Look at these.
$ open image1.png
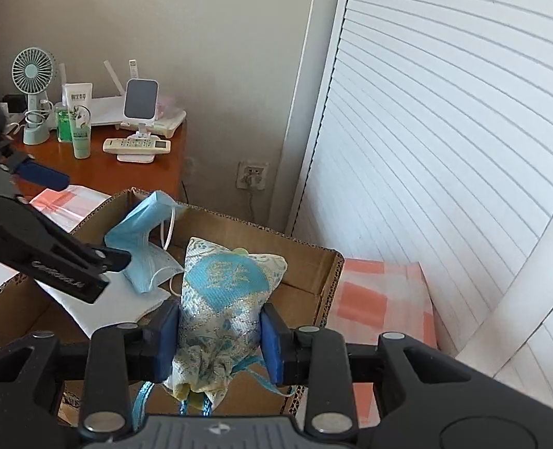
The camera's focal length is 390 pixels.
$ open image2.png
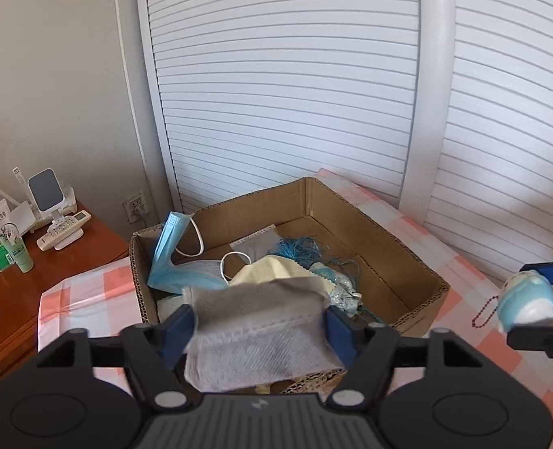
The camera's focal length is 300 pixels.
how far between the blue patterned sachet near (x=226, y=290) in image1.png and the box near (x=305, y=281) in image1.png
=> 0.282 m
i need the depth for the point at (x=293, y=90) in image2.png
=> 0.531 m
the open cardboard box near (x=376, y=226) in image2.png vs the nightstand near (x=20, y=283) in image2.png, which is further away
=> The nightstand
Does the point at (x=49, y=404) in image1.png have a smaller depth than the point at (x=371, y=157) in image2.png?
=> Yes
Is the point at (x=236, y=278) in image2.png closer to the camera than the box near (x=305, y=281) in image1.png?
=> Yes
